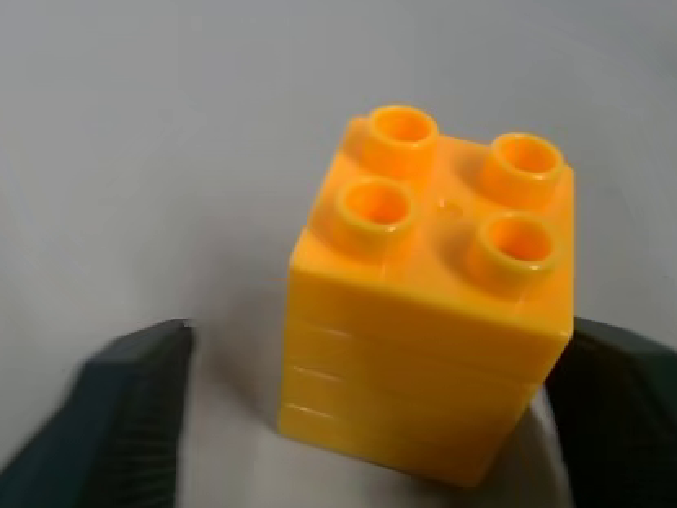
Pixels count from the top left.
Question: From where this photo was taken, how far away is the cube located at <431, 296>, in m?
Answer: 0.073 metres

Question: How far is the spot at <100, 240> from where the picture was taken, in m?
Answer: 0.116 metres

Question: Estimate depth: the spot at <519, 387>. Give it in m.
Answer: 0.078 metres

